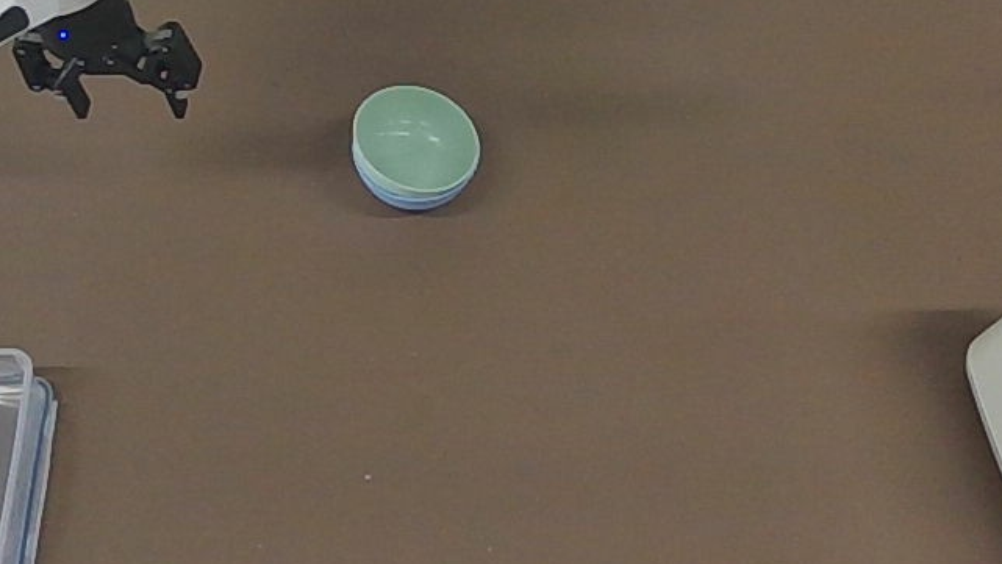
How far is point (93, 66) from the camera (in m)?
0.809
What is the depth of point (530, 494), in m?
0.859
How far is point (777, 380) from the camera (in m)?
0.924
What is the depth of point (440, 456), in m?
0.878
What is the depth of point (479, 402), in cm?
90.7
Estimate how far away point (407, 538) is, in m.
0.837
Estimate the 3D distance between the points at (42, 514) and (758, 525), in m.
0.626
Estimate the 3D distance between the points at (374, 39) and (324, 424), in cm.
48.0
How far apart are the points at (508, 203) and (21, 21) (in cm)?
54.4
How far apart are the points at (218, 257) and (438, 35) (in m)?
0.391
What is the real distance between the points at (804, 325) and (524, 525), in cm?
35.0
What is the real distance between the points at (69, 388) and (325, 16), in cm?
53.3
